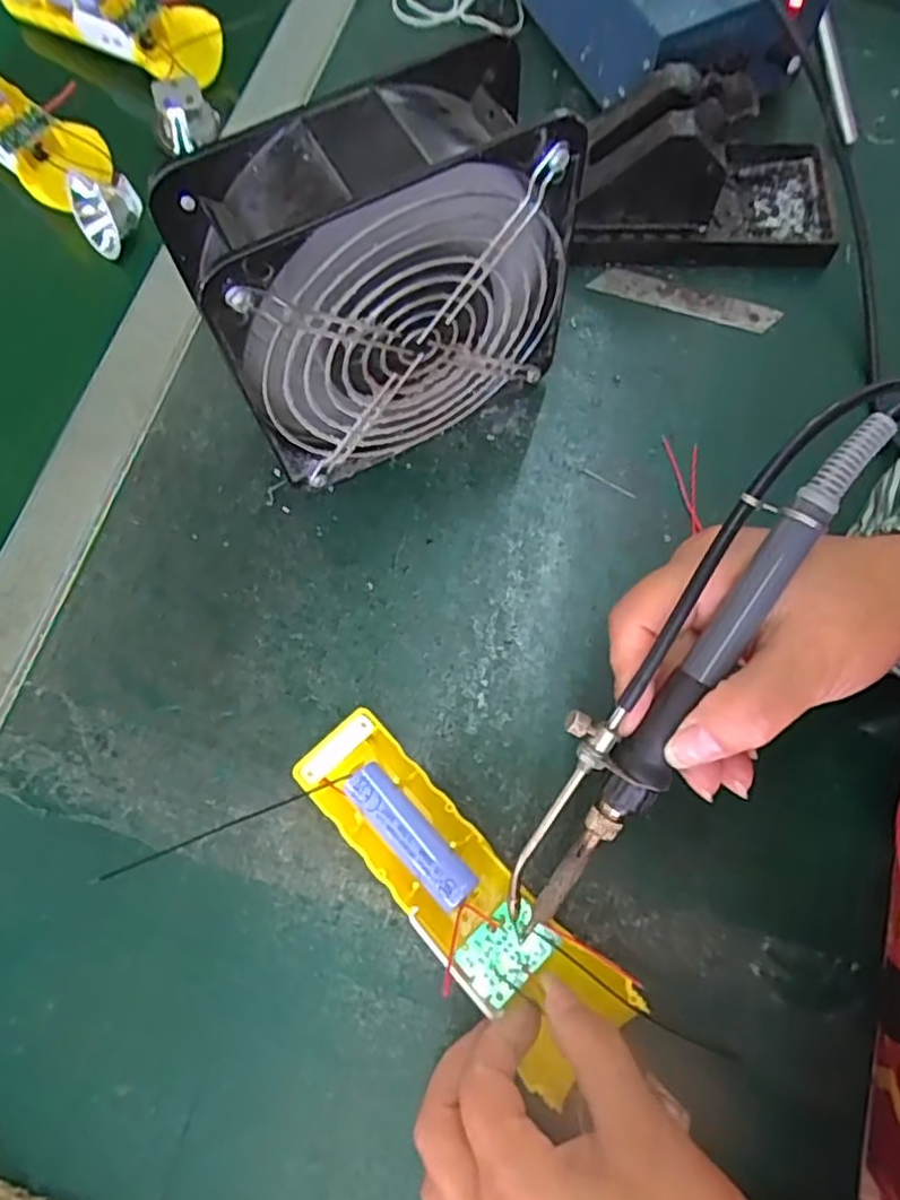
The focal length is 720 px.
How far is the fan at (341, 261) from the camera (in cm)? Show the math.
Edge pixels: (199, 313), (588, 132)
Physical size ~ 18.6 cm
Apparent size = sqrt((588 - 199)**2 + (313 - 132)**2) = 429 px
Depth = focal length * physical size / apparent size = 720 * 18.6 / 429 = 31.2 cm
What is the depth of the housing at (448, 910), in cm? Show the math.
Edge pixels: (331, 730), (621, 1028)
Physical size ~ 16.5 cm
Apparent size = sqrt((621 - 331)**2 + (1028 - 730)**2) = 416 px
Depth = focal length * physical size / apparent size = 720 * 16.5 / 416 = 28.6 cm
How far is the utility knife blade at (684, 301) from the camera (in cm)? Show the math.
Edge pixels: (597, 275), (775, 323)
Physical size ~ 10.3 cm
Apparent size = sqrt((775 - 597)**2 + (323 - 275)**2) = 184 px
Depth = focal length * physical size / apparent size = 720 * 10.3 / 184 = 40.3 cm
